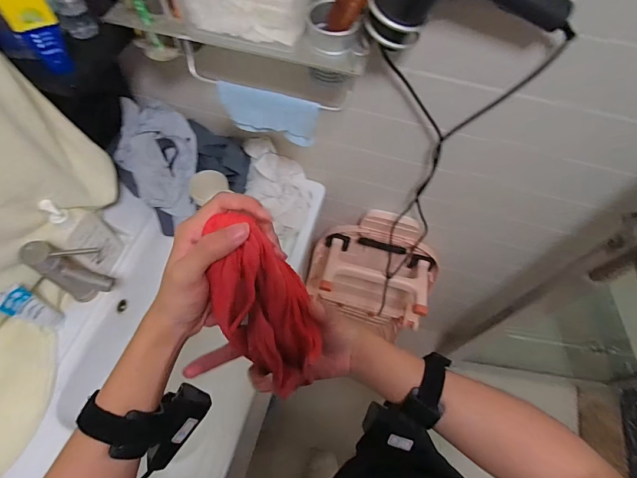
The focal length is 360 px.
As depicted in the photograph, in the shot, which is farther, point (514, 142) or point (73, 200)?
point (514, 142)

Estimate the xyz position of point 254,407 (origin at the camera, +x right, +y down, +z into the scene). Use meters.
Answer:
(-0.188, 0.496, 1.057)

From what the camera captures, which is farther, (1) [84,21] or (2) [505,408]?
(1) [84,21]

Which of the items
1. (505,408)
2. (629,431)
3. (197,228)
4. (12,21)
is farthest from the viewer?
(629,431)

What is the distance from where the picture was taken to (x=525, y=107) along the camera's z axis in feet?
2.727

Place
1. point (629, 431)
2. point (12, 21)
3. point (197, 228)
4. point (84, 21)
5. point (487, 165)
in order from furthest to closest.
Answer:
point (629, 431)
point (487, 165)
point (84, 21)
point (12, 21)
point (197, 228)

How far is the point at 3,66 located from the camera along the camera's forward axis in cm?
47.8

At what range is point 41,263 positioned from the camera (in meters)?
0.628

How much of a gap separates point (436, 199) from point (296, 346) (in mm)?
988

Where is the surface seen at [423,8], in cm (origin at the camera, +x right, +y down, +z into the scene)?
(13.0, -28.3, 44.6)

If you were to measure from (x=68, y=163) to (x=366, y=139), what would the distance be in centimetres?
54.2

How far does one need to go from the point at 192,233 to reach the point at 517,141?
0.862 metres

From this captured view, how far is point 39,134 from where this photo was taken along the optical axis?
55.0 centimetres

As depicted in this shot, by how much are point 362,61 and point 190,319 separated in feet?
1.331

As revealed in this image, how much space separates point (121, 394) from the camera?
0.919 feet

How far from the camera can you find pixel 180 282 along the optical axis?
265mm

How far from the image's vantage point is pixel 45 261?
634mm

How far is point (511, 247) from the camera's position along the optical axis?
995mm

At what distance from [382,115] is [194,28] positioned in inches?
13.64

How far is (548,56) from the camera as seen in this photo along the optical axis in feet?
1.647

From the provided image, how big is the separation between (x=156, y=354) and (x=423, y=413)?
24.8cm

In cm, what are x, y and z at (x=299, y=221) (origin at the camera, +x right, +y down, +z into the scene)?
(-4.3, -3.8, 81.3)
